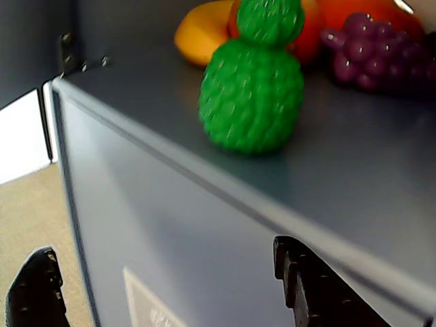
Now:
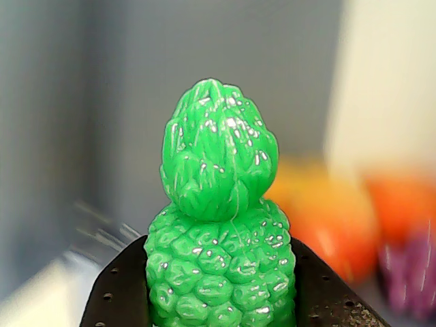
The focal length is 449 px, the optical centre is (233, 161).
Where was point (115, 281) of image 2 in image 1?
on the gripper
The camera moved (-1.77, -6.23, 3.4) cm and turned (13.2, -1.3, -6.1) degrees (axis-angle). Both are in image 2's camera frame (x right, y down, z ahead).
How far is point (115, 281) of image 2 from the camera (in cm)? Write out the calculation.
In image 1: it moves with the camera, so can't triangulate
Depth by eye ≈ 11.0 cm
